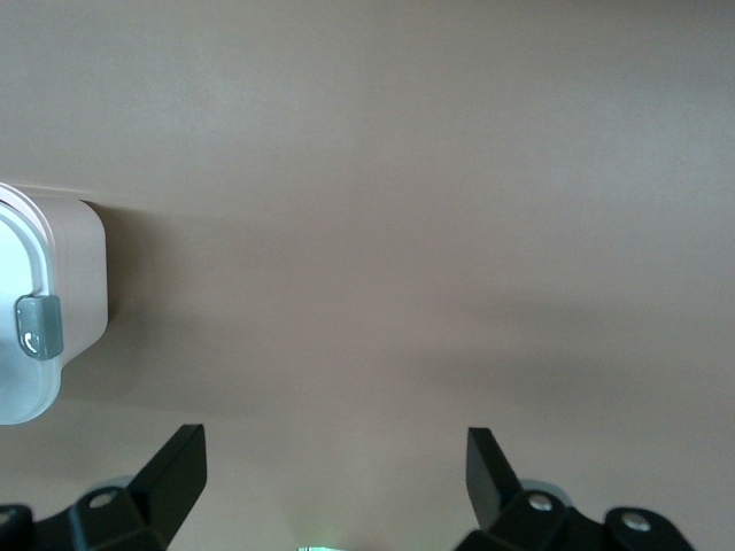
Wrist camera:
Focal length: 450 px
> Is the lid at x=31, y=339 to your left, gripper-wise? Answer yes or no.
yes
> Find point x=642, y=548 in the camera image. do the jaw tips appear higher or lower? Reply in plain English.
In the camera image, the jaw tips appear higher than point x=642, y=548.
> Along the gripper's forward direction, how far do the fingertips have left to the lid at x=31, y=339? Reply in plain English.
The forward distance from the fingertips along the approach axis to the lid at x=31, y=339 is 267 mm.
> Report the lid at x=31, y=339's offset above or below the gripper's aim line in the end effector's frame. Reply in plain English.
The up/down offset of the lid at x=31, y=339 from the tool axis, in the gripper's frame, is 31 mm down.
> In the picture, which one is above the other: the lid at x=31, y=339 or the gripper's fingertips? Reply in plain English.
In the picture, the lid at x=31, y=339 is above the gripper's fingertips.
